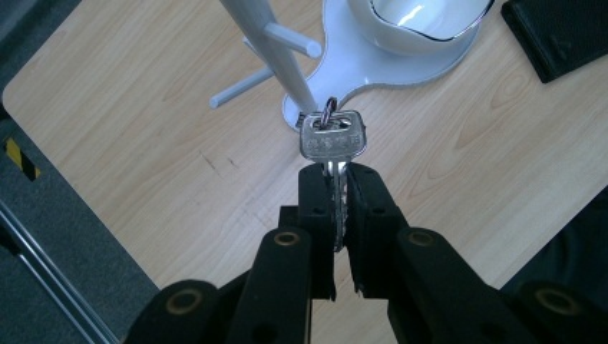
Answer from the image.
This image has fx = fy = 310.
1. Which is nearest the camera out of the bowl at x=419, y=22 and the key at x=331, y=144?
The key.
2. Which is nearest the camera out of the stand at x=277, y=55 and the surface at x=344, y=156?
The surface at x=344, y=156.
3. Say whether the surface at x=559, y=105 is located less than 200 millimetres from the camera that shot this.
No.
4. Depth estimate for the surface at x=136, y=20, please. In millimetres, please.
387 millimetres.
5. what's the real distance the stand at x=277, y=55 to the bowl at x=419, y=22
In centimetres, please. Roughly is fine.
22 centimetres.
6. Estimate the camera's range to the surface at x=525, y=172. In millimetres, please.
316 millimetres.
